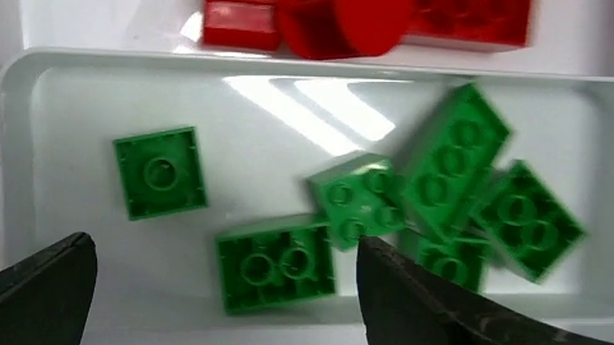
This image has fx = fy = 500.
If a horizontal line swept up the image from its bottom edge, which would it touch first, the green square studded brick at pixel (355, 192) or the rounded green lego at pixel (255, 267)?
The rounded green lego
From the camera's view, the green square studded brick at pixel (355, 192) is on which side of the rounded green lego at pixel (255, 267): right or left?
Right
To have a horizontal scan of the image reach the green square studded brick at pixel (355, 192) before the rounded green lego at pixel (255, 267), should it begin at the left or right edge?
Right
